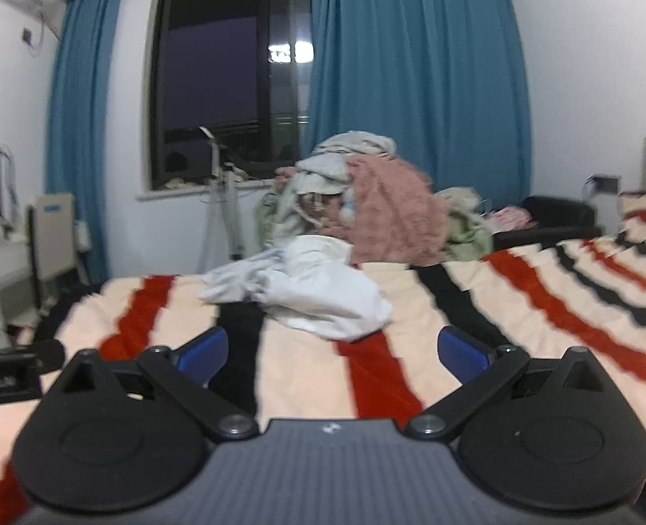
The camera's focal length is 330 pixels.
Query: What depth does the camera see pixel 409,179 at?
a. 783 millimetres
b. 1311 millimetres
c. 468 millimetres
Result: b
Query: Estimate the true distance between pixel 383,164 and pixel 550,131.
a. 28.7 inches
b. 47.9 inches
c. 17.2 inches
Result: b
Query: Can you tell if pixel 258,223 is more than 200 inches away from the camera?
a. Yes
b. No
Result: b
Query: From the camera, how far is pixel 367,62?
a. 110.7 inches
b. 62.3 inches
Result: b
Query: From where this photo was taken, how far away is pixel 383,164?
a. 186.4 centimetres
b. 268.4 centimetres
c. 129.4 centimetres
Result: c
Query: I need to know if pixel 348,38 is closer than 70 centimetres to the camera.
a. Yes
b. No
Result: b
